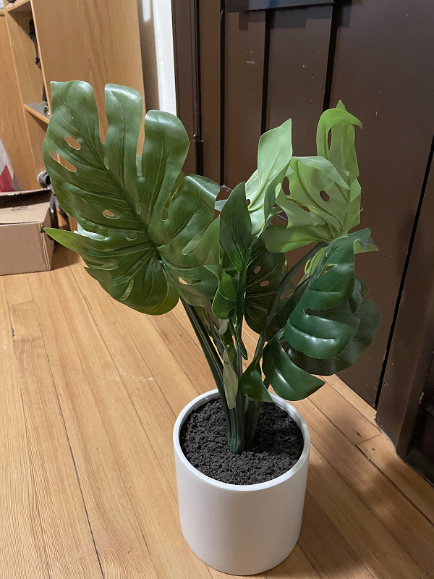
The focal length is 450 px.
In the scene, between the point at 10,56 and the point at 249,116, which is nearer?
the point at 249,116

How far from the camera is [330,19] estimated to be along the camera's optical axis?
947 millimetres

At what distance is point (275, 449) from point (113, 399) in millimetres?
574

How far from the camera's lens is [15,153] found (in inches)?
96.6

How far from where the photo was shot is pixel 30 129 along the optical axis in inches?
91.1

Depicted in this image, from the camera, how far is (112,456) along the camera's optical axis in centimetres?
103

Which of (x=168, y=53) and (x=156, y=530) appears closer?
(x=156, y=530)

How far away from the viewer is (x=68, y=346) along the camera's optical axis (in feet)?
4.56

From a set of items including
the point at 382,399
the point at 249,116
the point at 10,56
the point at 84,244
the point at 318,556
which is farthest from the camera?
the point at 10,56

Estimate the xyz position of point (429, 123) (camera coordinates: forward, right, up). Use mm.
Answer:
(801, 380, 297)

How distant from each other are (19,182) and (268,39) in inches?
73.3

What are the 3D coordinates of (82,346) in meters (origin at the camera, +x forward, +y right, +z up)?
(1.39, -0.42, -0.18)

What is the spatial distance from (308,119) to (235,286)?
28.0 inches

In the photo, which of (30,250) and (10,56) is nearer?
(30,250)

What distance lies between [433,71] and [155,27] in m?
1.19

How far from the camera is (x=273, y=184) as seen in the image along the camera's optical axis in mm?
508

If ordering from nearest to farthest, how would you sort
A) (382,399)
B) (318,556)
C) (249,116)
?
(318,556)
(382,399)
(249,116)

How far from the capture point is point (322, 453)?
1028mm

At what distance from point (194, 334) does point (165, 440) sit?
418 millimetres

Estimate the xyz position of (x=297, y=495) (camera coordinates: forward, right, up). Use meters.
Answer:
(0.74, 0.13, -0.34)

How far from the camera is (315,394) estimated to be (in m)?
1.20

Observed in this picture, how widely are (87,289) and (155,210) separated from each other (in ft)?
4.10

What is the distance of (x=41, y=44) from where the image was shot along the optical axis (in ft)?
5.24
